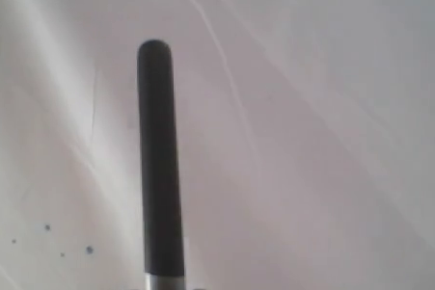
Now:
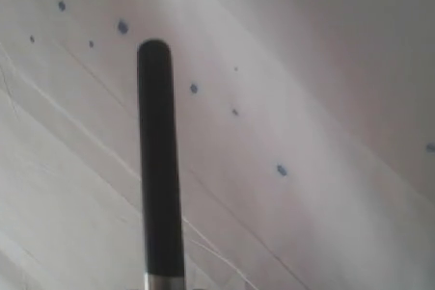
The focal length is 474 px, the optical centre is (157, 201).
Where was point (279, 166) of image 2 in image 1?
out of view
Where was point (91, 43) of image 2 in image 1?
[60, 253]
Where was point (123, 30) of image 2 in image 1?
[88, 252]
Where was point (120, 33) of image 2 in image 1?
[85, 253]
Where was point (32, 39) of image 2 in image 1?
[11, 240]
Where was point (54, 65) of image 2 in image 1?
[24, 260]
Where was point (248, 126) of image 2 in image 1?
out of view
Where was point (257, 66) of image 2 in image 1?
out of view
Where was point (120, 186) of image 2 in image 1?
out of view
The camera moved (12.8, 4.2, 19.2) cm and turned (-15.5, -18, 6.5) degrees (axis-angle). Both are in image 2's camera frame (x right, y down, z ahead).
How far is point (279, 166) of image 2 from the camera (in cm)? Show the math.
In image 1: out of view, so can't triangulate
Depth by eye ≈ 38.5 cm
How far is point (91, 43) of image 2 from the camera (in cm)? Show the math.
In image 1: (60, 253)
Lens distortion: small
Corrected for the turn = (60, 253) rotated by (15.5, 18, -6.5) degrees = (210, 125)
Parallax in x = 210 − 91 = 119 px
Pixels from centre = 210 − 157 = 53 px
Depth = (focal length × move right − pixels from centre × move ahead) ÷ parallax = (474 × 12.8 − 53 × 19.2) ÷ 119 = (6067.2 − 1017.6) ÷ 119 = 5049.6 ÷ 119 = 42.4 cm
